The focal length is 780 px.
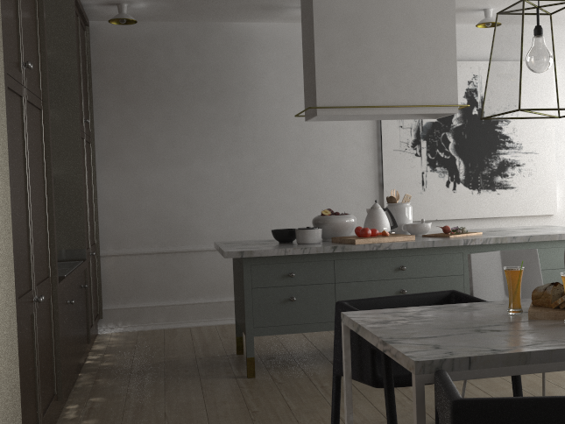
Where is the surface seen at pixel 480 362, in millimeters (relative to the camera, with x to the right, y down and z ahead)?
(533, 405, 2060)

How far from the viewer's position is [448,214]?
6.41 meters

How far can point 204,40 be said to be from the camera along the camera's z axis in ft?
20.1

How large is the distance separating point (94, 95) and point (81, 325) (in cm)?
206

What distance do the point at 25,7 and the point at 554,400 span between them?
267 cm

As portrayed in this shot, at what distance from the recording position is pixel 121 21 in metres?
5.48

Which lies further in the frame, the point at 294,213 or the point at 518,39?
the point at 294,213

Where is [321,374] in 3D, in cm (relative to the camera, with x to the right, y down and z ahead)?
(22, 91, 436)

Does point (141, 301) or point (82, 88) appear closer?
point (82, 88)

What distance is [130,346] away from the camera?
215 inches

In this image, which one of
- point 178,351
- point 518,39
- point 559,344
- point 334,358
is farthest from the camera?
point 178,351

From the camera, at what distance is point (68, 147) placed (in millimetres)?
4968

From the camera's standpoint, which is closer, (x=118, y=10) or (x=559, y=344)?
(x=559, y=344)

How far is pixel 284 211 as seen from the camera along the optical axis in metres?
6.25

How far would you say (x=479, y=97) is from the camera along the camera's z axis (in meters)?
6.43

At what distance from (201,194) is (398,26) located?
2.20 metres

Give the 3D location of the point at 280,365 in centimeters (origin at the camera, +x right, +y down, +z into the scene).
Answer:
(-1, 91, 463)

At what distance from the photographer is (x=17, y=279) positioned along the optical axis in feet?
9.38

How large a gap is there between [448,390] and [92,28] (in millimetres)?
4962

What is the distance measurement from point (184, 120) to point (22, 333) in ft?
11.2

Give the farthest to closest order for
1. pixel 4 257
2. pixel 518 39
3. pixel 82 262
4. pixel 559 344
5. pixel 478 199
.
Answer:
pixel 478 199 > pixel 82 262 > pixel 4 257 > pixel 518 39 > pixel 559 344

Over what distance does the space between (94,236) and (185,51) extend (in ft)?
5.21

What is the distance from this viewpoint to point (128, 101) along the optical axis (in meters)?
6.05
